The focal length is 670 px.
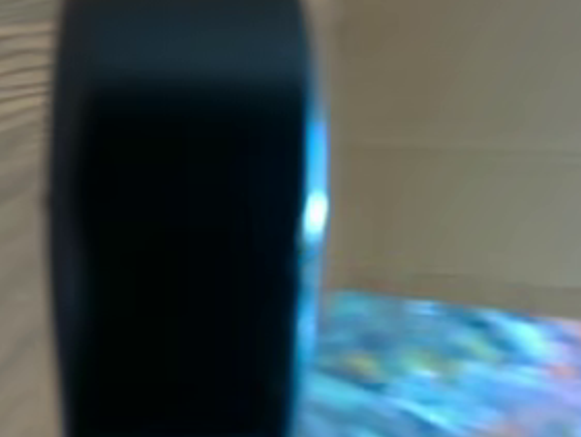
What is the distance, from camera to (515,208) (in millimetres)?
890

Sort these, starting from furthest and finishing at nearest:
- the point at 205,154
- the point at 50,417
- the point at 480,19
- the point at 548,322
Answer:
the point at 548,322 > the point at 480,19 > the point at 50,417 > the point at 205,154

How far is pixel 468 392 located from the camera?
39.39 inches

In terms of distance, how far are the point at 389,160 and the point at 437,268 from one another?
160 mm

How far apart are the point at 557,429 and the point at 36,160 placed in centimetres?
85.7

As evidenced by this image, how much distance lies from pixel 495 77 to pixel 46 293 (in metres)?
0.637

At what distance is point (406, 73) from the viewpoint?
86.9cm

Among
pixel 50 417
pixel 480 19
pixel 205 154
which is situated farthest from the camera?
pixel 480 19

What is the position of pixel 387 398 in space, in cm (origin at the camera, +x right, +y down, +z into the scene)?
(14.0, 26.9, 104.2)

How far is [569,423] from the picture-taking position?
3.184 feet

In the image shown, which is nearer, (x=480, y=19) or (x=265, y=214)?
(x=265, y=214)

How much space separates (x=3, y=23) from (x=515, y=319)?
31.16 inches

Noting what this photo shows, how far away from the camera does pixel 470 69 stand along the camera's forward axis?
84.6 centimetres

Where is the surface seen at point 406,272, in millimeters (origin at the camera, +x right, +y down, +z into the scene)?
(153, 74, 964)

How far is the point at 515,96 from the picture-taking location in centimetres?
84.3

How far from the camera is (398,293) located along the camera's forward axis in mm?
978

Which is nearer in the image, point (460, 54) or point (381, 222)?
point (460, 54)

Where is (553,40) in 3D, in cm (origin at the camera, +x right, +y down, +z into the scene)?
(28.5, -19.7, 81.0)

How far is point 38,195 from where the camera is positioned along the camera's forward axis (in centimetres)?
35.7

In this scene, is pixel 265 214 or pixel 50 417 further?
pixel 50 417

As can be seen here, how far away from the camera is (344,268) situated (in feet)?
3.250

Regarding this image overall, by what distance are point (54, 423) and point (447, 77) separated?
643 millimetres

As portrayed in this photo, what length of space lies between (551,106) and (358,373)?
0.459m
